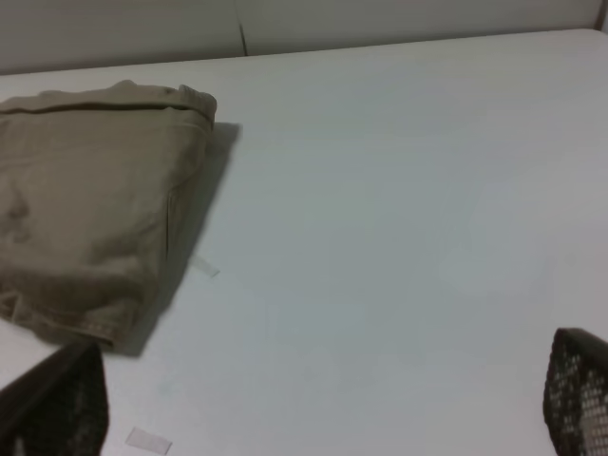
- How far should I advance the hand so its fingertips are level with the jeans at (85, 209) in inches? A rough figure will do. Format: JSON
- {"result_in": 13}
